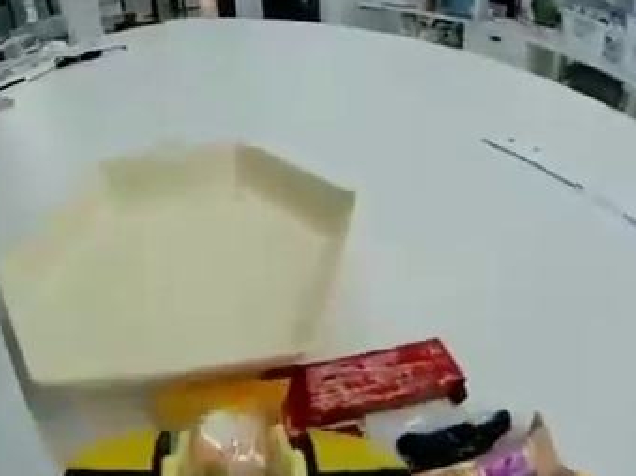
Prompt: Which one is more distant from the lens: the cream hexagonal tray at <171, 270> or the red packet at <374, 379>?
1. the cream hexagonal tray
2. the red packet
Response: 1

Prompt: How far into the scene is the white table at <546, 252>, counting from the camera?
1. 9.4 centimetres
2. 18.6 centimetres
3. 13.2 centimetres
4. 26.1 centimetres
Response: 4

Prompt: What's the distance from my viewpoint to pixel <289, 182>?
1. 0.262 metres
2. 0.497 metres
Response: 1

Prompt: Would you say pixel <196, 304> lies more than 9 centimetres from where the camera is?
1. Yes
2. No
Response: 1

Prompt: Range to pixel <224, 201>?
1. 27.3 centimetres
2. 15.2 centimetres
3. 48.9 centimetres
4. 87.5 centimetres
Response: 1

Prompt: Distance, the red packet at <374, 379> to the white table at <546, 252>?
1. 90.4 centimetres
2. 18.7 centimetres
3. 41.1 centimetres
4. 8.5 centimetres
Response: 2

